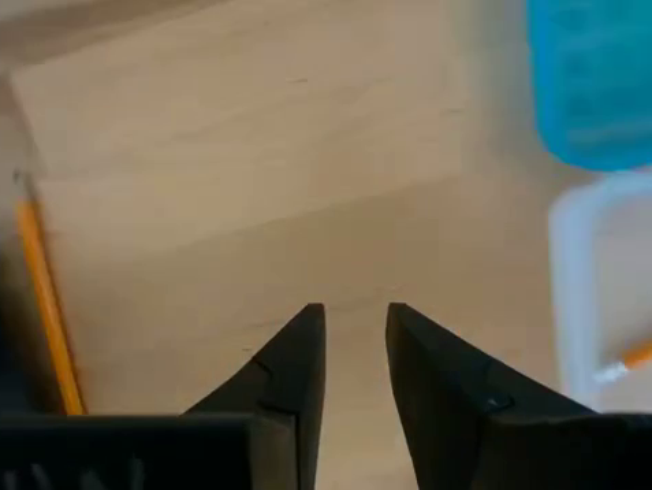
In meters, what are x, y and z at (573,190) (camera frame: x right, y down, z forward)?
(0.108, -0.023, 0.196)

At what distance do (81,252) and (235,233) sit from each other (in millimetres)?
76

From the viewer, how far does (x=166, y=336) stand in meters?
0.22

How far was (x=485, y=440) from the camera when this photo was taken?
5.3cm

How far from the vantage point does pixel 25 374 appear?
0.727ft

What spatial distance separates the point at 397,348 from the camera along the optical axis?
0.09 m

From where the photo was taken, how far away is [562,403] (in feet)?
0.20

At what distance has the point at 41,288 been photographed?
0.681 ft

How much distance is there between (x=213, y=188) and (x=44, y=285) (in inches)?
3.80

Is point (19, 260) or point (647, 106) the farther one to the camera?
point (19, 260)

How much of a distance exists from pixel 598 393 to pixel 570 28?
0.17 meters

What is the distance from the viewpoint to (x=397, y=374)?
0.09 m

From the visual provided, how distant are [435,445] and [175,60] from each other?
0.595 ft

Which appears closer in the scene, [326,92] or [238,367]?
[326,92]

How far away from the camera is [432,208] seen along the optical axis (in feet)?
0.65

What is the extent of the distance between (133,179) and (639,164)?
220mm

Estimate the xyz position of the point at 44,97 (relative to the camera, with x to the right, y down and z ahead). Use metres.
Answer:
(-0.126, -0.066, 0.192)

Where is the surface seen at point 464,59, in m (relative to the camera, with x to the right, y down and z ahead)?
(0.057, -0.077, 0.185)

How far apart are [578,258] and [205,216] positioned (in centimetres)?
17.0

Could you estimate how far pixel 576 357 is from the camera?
21.3 centimetres

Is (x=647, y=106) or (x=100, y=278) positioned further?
(x=100, y=278)
